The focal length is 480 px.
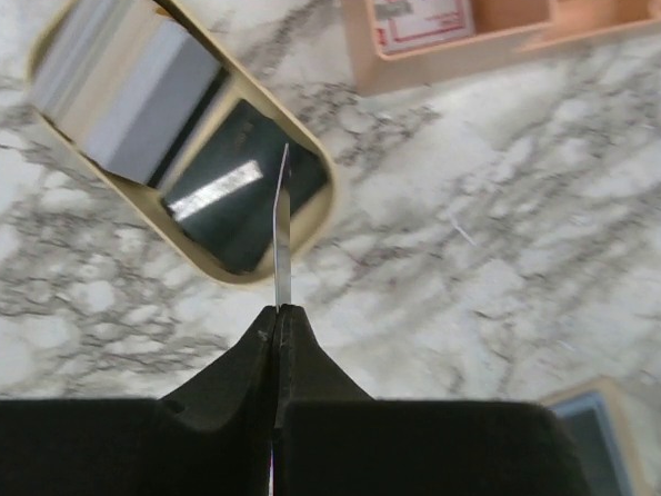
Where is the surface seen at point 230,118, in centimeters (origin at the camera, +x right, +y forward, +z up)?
(-6.1, 29.0, 7.8)

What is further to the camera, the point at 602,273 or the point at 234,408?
the point at 602,273

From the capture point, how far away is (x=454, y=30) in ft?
0.96

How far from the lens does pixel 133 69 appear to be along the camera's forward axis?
25.1cm

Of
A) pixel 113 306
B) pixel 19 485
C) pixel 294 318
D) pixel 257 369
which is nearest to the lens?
pixel 19 485

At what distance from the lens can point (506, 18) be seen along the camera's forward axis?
0.27 meters

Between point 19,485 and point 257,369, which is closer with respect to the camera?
point 19,485

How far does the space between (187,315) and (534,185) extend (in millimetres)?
246

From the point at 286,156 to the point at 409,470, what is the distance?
0.895ft

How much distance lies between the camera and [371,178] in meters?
0.32

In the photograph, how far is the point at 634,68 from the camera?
0.32 metres

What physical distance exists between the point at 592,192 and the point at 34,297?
0.38 m

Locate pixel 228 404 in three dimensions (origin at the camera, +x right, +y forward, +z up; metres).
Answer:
(-0.016, 0.074, -0.024)

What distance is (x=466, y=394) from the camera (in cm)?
33.6

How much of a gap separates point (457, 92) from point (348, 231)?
0.11 m

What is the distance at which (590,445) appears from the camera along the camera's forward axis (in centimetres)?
33.2

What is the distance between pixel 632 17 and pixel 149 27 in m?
0.27

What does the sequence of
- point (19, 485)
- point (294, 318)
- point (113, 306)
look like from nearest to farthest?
point (19, 485)
point (294, 318)
point (113, 306)

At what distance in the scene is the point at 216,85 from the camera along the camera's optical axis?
0.28m

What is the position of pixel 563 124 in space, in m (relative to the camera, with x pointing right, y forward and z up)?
(0.150, 0.320, 0.080)

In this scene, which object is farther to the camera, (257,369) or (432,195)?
(432,195)

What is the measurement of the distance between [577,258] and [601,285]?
25 mm

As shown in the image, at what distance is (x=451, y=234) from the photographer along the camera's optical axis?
0.32m
